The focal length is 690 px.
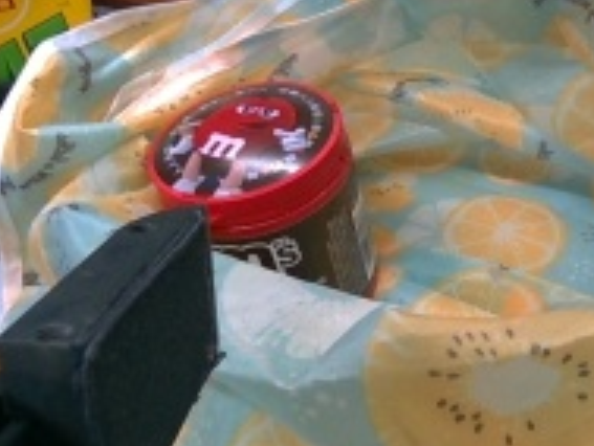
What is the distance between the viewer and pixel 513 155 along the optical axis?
0.866 ft

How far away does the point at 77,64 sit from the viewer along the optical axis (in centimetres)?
25.6

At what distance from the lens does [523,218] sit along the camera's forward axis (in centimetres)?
26.1

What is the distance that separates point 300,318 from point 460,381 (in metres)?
0.030

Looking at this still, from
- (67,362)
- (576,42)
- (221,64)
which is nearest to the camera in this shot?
(67,362)

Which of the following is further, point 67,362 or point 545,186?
point 545,186

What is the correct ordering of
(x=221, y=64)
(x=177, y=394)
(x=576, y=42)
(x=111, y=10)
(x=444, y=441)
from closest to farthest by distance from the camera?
(x=177, y=394) < (x=444, y=441) < (x=576, y=42) < (x=221, y=64) < (x=111, y=10)

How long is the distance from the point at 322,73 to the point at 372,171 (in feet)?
0.174

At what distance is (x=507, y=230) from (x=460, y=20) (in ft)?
0.271

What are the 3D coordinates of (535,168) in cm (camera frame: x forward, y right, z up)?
(26.2, 9.6, 2.2)

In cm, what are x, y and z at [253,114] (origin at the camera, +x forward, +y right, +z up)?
(22.9, -1.3, 3.6)

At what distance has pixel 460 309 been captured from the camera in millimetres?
241

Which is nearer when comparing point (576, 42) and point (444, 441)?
point (444, 441)

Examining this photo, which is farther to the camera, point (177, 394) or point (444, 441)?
point (444, 441)

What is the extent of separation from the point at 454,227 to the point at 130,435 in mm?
211

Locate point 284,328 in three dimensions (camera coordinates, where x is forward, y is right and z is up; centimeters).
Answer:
(12.4, -0.2, -1.9)

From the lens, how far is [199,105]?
0.807 feet

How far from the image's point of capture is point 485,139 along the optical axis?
26.5 cm

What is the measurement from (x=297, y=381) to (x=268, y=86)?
0.146 meters

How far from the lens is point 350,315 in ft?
0.387

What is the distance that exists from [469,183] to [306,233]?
0.099m

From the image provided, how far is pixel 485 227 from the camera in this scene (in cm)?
26.4

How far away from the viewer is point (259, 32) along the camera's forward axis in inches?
10.13
